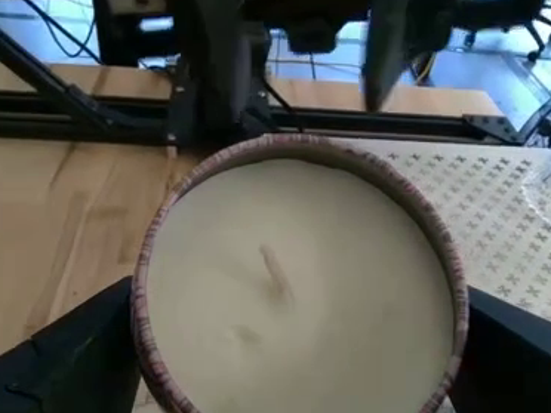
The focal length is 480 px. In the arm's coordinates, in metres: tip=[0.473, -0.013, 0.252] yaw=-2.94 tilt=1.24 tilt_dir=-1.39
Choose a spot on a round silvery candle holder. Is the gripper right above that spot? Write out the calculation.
Round silvery candle holder: at (298, 301)
Where the gripper would land: (296, 294)
Gap right in the image ≈ -0.004 m
Gap up in the image ≈ -0.019 m
Image right, in the arm's axes = (cos(yaw), sin(yaw)) = (cos(-2.94), sin(-2.94)) = (-0.980, -0.200)
Image up, in the arm's axes = (-sin(yaw), cos(yaw)) = (0.200, -0.980)
Move = gap right · image right + gap up · image up = -0.004 · (-0.980, -0.200) + (-0.019) · (0.200, -0.980) = (0.000, 0.019) m
Goal = tip + move = (0.473, -0.013) + (0.000, 0.019) = (0.473, 0.006) m
Length of the move = √(0.000² + 0.019²) = 0.019 m
Lined up (within 0.02 m)? 0.019 < 0.02, so yes
